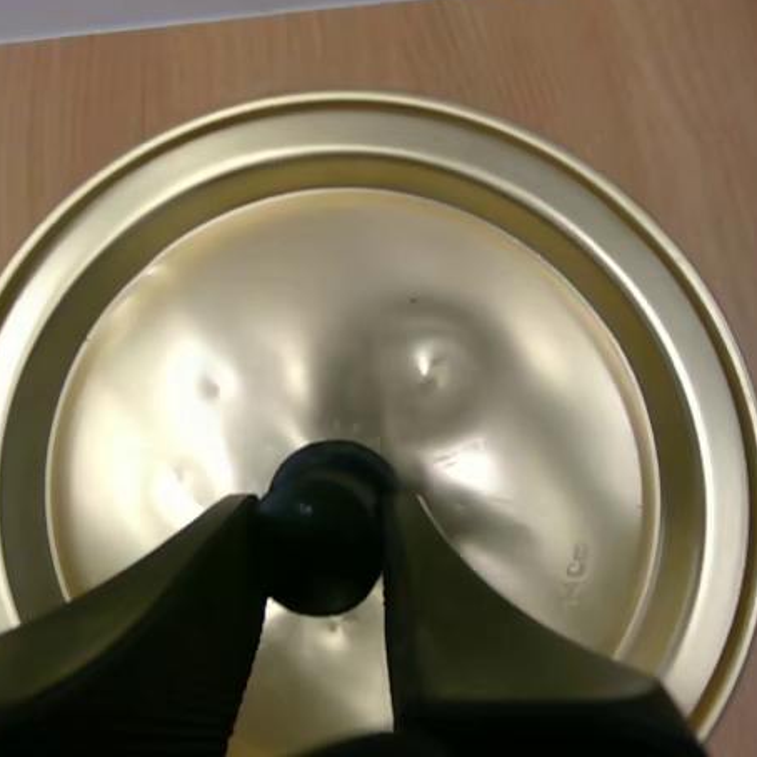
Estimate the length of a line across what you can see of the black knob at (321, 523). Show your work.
True span ≈ 3.4 cm
Opposite edges: (307, 614), (335, 441)
Span in pixels = √((335 − 307)² + (614 − 441)²) = 175 px
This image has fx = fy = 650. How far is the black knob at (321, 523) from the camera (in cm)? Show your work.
Distance = focal length × true span / span in pixels = 650 × 3.4 / 175 = 12.6 cm
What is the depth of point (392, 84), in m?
0.276
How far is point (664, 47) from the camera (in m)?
0.287
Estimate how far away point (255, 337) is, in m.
0.155
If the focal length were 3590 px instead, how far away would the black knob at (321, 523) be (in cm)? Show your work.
Distance = focal length × true span / span in pixels = 3590 × 3.4 / 175 = 69.7 cm
